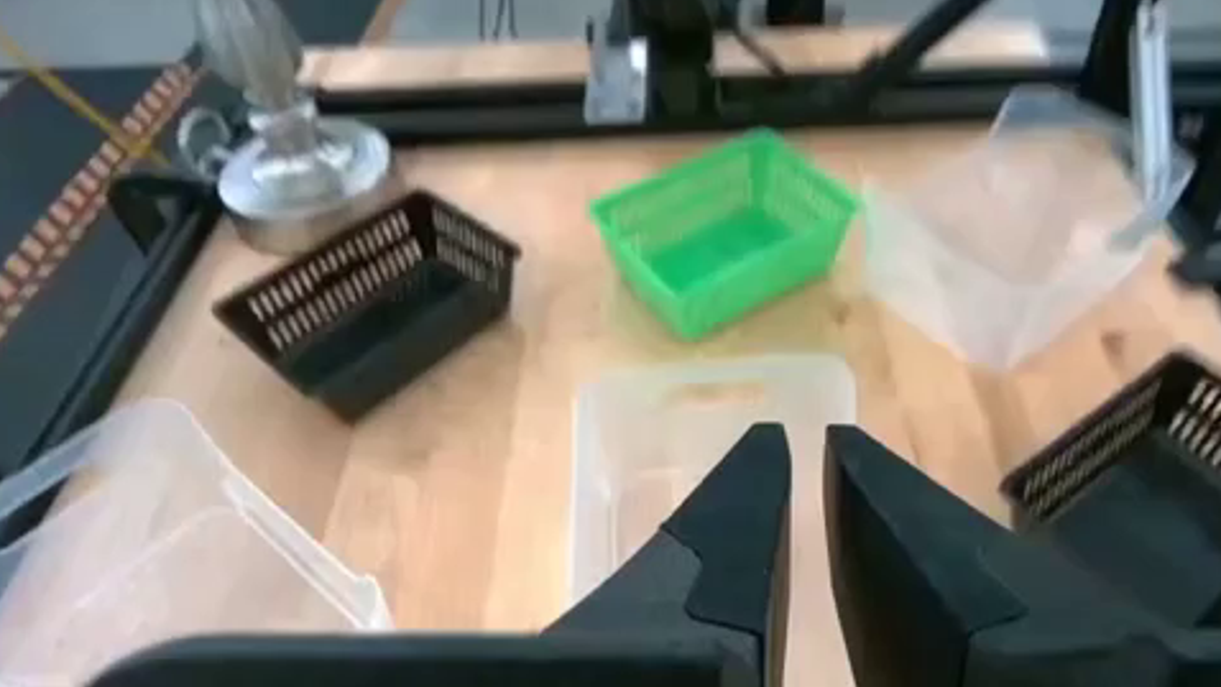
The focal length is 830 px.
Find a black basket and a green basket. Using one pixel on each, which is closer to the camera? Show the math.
Black basket: at (351, 320), depth ≈ 55.4 cm
Green basket: at (719, 231), depth ≈ 62.2 cm
Compare the depths: 55.4 < 62.2
Closer: black basket
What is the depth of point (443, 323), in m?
0.511
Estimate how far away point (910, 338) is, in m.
0.545
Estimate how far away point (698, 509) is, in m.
0.078
